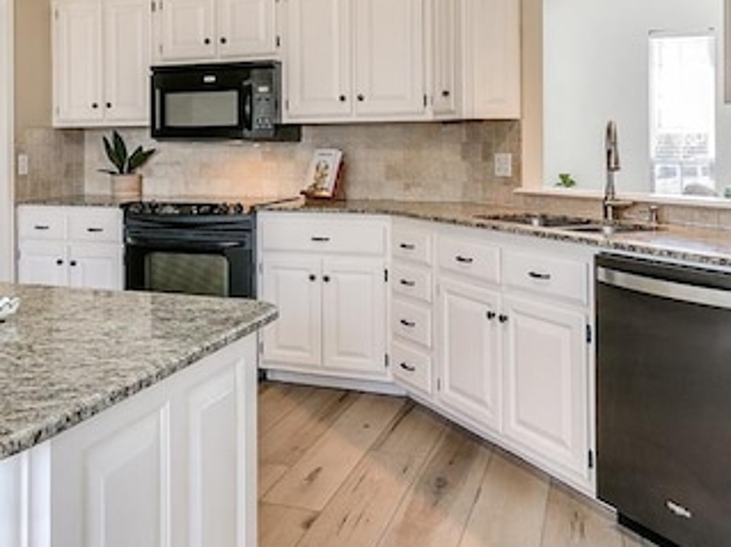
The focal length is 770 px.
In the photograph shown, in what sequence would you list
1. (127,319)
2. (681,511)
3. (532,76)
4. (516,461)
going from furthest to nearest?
(532,76)
(516,461)
(681,511)
(127,319)

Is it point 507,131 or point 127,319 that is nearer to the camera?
point 127,319

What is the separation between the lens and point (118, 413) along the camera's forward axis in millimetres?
1067

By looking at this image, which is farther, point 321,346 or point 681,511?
point 321,346

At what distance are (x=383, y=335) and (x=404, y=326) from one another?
0.48 feet

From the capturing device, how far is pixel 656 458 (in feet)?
7.74

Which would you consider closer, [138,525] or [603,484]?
[138,525]

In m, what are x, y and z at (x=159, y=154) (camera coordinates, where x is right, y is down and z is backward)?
(-1.26, -0.73, -4.58)

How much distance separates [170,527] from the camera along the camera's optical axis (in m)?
1.21

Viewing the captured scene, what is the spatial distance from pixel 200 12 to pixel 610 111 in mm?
2916

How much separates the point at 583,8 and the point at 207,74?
2.86 m

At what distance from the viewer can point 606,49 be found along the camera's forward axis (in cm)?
530

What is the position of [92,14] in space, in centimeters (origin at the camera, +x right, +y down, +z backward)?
(-160, -151, -428)

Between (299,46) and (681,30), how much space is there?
2.66 meters

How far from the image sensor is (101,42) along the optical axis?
4286 mm

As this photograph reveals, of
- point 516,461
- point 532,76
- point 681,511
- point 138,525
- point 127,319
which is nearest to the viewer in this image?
point 138,525

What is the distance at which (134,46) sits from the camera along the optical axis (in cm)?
423

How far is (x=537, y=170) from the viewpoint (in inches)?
148

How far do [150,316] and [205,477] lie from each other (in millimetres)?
313

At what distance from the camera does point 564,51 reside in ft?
17.5

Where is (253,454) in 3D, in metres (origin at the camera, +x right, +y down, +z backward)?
(-0.21, 0.33, -1.47)

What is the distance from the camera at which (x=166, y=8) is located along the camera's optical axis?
163 inches

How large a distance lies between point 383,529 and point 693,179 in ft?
11.3
